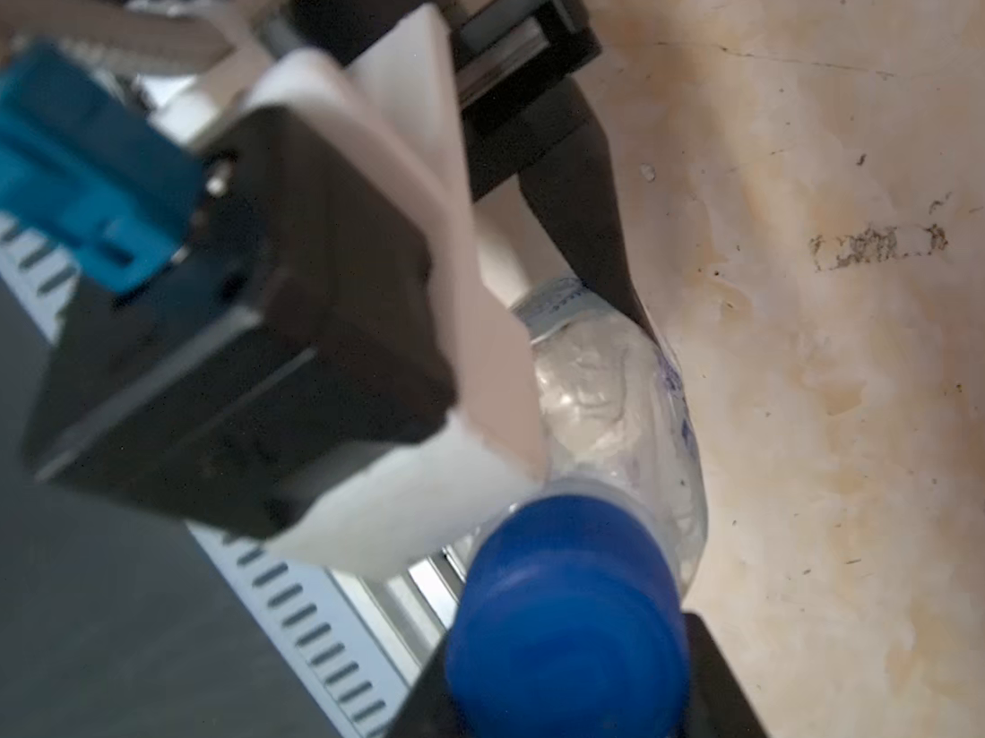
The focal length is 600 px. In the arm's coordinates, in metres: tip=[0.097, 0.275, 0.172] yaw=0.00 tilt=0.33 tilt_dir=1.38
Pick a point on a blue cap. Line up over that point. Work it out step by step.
Blue cap: pixel (569, 647)
Where the gripper would land: (551, 390)
Error right in the picture ≈ -0.002 m
Error up in the picture ≈ 0.017 m, ignoring height (the point only appears below the landing spot because of the viewpoint)
Picture right, in the arm's axes = (cos(yaw), sin(yaw)) = (cos(0.00), sin(0.00)) = (1.000, 0.000)
Picture up, in the arm's axes = (-sin(yaw), cos(yaw)) = (0.000, 1.000)
Move = error right * picture right + error up * picture up = -0.002 * (1.000, 0.000) + 0.017 * (0.000, 1.000) = (-0.002, 0.017) m
New position = tip + move = (0.097, 0.275) + (-0.002, 0.017) = (0.095, 0.292) m
Distance to move = sqrt((-0.002)^2 + 0.017^2) = 0.017 m
Lined up to begin with (within 0.02 m)? 0.017 < 0.02, so yes
